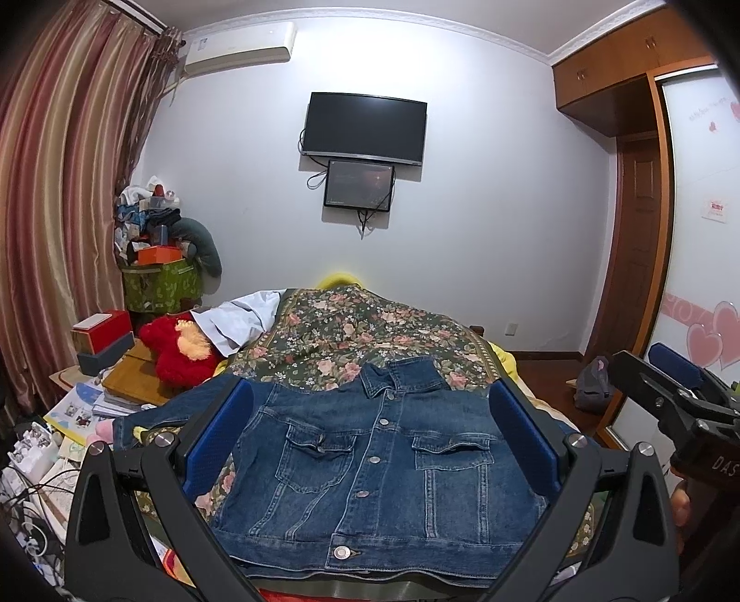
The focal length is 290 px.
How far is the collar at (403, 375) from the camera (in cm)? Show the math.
Real size ≈ 17.5 cm
Opposite edges: (361, 380), (438, 372)
Size in pixels = √((438 − 361)² + (380 − 372)²) = 77 px
Depth = focal length × real size ÷ size in pixels = 290 × 17.5 ÷ 77 = 65.9 cm
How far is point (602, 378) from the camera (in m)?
1.309
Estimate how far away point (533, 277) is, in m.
1.875
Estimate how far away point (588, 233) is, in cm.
178.3
